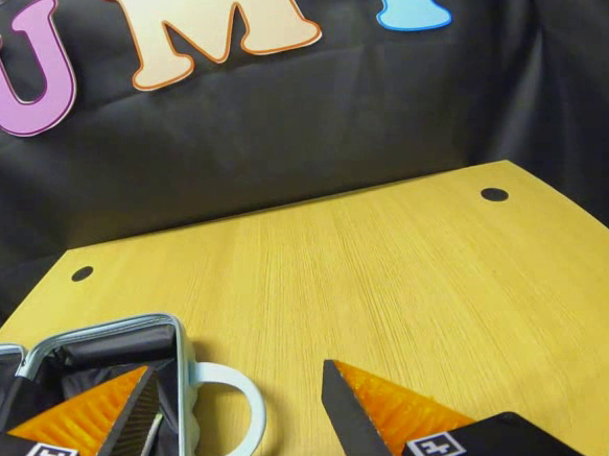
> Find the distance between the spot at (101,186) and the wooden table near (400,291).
about 0.619 m
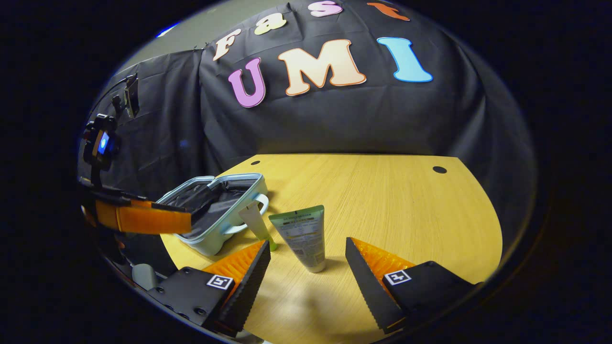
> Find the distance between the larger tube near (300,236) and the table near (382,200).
about 0.274 m
